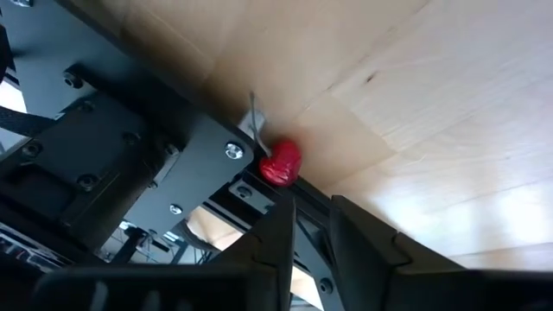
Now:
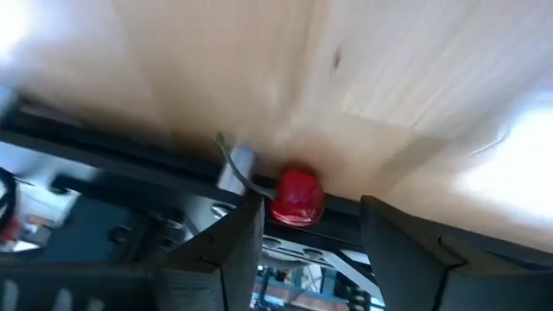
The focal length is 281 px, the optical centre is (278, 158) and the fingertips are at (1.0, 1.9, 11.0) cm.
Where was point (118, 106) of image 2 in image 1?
[181, 37]
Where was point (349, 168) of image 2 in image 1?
[323, 155]
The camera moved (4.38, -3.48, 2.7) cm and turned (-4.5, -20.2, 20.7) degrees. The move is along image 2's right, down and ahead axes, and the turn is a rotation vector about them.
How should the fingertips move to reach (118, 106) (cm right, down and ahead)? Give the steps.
Match in image 1: (181, 37)
Lens distortion: small
With the camera's turn undone = (181, 37) rotated by (4.5, 20.2, -20.7) degrees = (242, 45)
Shift in x = 242 − 118 = 124 px
Pixels from centre = 242 − 278 = -36 px
Depth = (focal length × move right − pixels from centre × move ahead) / shift = (281 × 4.38 − (-36) × 2.7) / 124 = (1230.78 − (-97.2)) / 124 = 1327.98 / 124 = 10.7 cm
Right of the camera = (x − centre x) × depth / focal length = (118 − 278) × 10.7 / 281 = -6.1 cm
Down from the camera = (y − centre y) × depth / focal length = (106 − 158) × 10.7 / 281 = -2.0 cm
From the fingertips = (right, down, depth) − fingertips = (-6.1, -2.0, 10.7) − (1.0, 1.9, 11.0) = (-7.1, -3.9, -0.3) cm
Would closing now pinch that exact spot? no
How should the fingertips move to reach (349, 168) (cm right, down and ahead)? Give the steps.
Match in image 1: (323, 155)
Lens distortion: small
With the camera's turn undone = (323, 155) rotated by (4.5, 20.2, -20.7) degrees = (425, 94)
Shift in x = 425 − 349 = 76 px
Pixels from centre = 425 − 278 = 147 px
Depth = (focal length × move right − pixels from centre × move ahead) / shift = (281 × 4.38 − 147 × 2.7) / 76 = (1230.78 − 396.9) / 76 = 833.88 / 76 = 11.0 cm
Right of the camera = (x − centre x) × depth / focal length = (349 − 278) × 11.0 / 281 = 2.8 cm
Down from the camera = (y − centre y) × depth / focal length = (168 − 158) × 11.0 / 281 = 0.4 cm
From the fingertips = (right, down, depth) − fingertips = (2.8, 0.4, 11.0) − (1.0, 1.9, 11.0) = (1.8, -1.5, 0.0) cm
Would closing now pinch that exact spot? maybe
